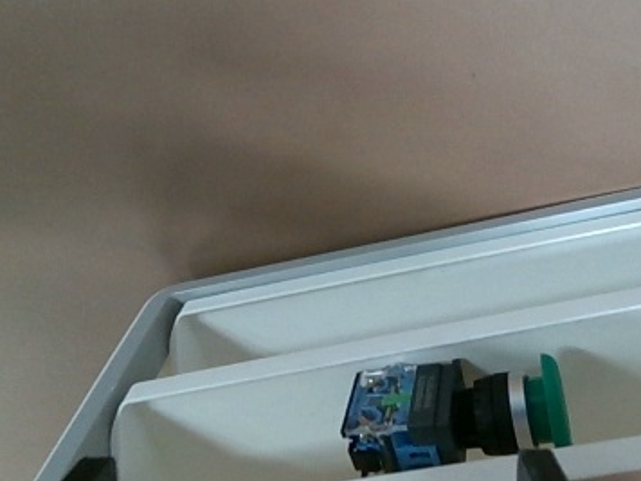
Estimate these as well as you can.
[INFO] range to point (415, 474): 21.5cm
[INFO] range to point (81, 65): 32.3cm
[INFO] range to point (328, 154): 32.9cm
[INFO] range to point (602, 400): 26.5cm
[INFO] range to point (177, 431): 29.2cm
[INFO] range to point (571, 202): 32.3cm
